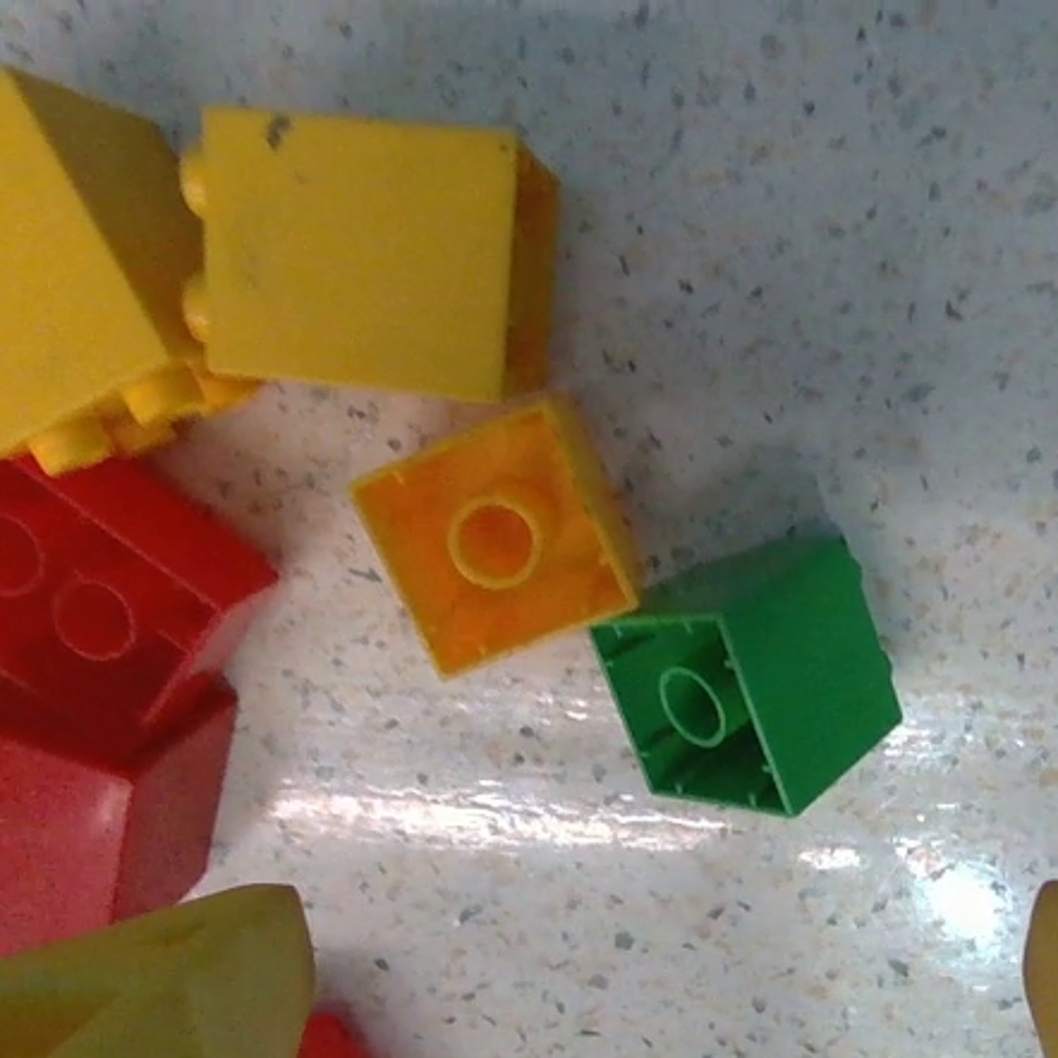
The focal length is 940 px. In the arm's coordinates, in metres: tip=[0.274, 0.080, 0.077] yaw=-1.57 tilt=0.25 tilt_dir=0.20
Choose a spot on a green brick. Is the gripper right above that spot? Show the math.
Green brick: at (752, 676)
Spot straight below the gripper: (681, 742)
Gap right in the picture ≈ 0.010 m
Gap up in the picture ≈ 0.015 m
Picture right, in the arm's axes = (cos(yaw), sin(yaw)) = (cos(-1.57), sin(-1.57)) = (0.001, -1.000)
Picture up, in the arm's axes = (-sin(yaw), cos(yaw)) = (1.000, 0.001)
Move = gap right × picture right + gap up × picture up = 0.010 × (0.001, -1.000) + 0.015 × (1.000, 0.001) = (0.015, -0.010) m
New position = tip + move = (0.274, 0.080) + (0.015, -0.010) = (0.289, 0.070) m
Length of the move = √(0.015² + (-0.010)²) = 0.018 m
Lined up (within 0.02 m)? 0.018 < 0.02, so yes
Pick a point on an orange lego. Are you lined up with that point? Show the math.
Orange lego: at (496, 527)
Spot straight below the gripper: (681, 742)
Gap right in the picture ≈ -0.026 m
Gap up in the picture ≈ 0.033 m
Picture right, in the arm's axes = (cos(yaw), sin(yaw)) = (cos(-1.57), sin(-1.57)) = (0.001, -1.000)
Picture up, in the arm's axes = (-sin(yaw), cos(yaw)) = (1.000, 0.001)
Move = gap right × picture right + gap up × picture up = -0.026 × (0.001, -1.000) + 0.033 × (1.000, 0.001) = (0.033, 0.026) m
New position = tip + move = (0.274, 0.080) + (0.033, 0.026) = (0.307, 0.106) m
Length of the move = √(0.033² + 0.026²) = 0.042 m
Lined up (within 0.02 m)? 0.042 ≥ 0.02, so no
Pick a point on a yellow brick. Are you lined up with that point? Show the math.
Yellow brick: at (379, 252)
Spot straight below the gripper: (681, 742)
Gap right in the picture ≈ -0.036 m
Gap up in the picture ≈ 0.070 m
Picture right, in the arm's axes = (cos(yaw), sin(yaw)) = (cos(-1.57), sin(-1.57)) = (0.001, -1.000)
Picture up, in the arm's axes = (-sin(yaw), cos(yaw)) = (1.000, 0.001)
Move = gap right × picture right + gap up × picture up = -0.036 × (0.001, -1.000) + 0.070 × (1.000, 0.001) = (0.070, 0.036) m
New position = tip + move = (0.274, 0.080) + (0.070, 0.036) = (0.344, 0.116) m
Length of the move = √(0.070² + 0.036²) = 0.079 m
Lined up (within 0.02 m)? 0.079 ≥ 0.02, so no
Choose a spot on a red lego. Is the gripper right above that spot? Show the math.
Red lego: at (51, 838)
Spot straight below the gripper: (681, 742)
Gap right in the picture ≈ -0.093 m
Gap up in the picture ≈ -0.011 m
Picture right, in the arm's axes = (cos(yaw), sin(yaw)) = (cos(-1.57), sin(-1.57)) = (0.001, -1.000)
Picture up, in the arm's axes = (-sin(yaw), cos(yaw)) = (1.000, 0.001)
Move = gap right × picture right + gap up × picture up = -0.093 × (0.001, -1.000) + (-0.011) × (1.000, 0.001) = (-0.011, 0.093) m
New position = tip + move = (0.274, 0.080) + (-0.011, 0.093) = (0.263, 0.173) m
Length of the move = √((-0.011)² + 0.093²) = 0.094 m
Lined up (within 0.02 m)? 0.094 ≥ 0.02, so no
